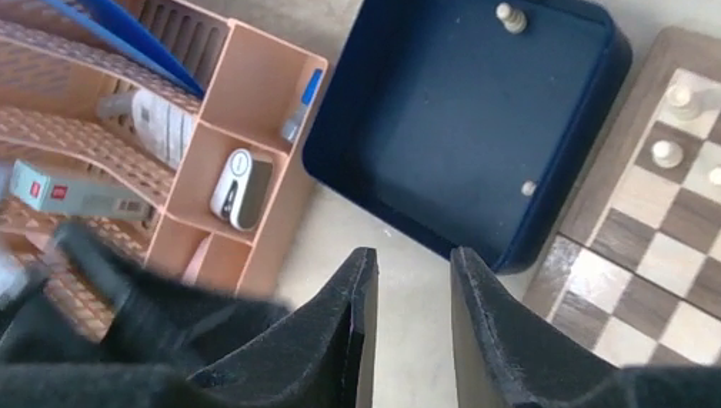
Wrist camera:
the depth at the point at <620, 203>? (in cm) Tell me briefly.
The point at <620, 203> lies at roughly 36.6 centimeters from the camera.
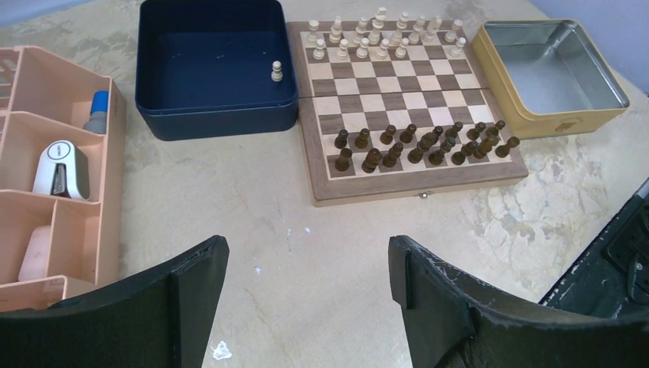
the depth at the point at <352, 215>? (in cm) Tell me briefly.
The point at <352, 215> lies at roughly 40.0 centimeters from the camera.
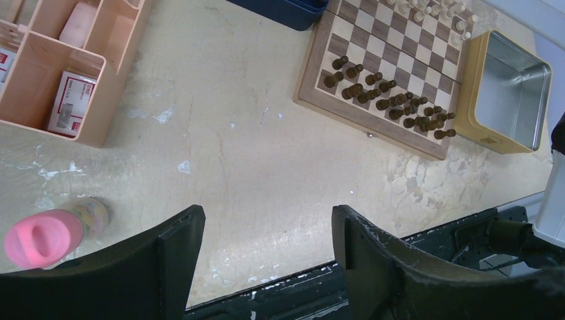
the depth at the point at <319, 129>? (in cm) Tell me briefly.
The point at <319, 129> lies at roughly 44.0 centimeters from the camera.
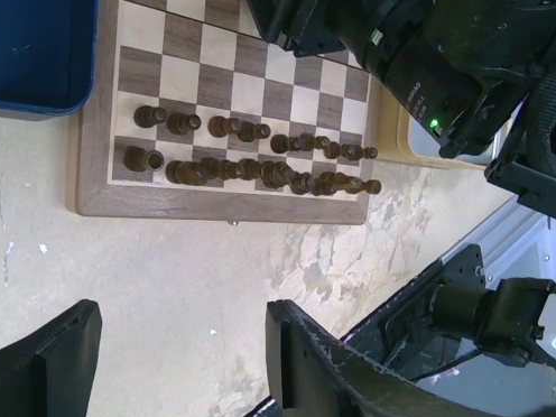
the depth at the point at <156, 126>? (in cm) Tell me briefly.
The point at <156, 126> lies at roughly 33.3 centimeters from the camera.
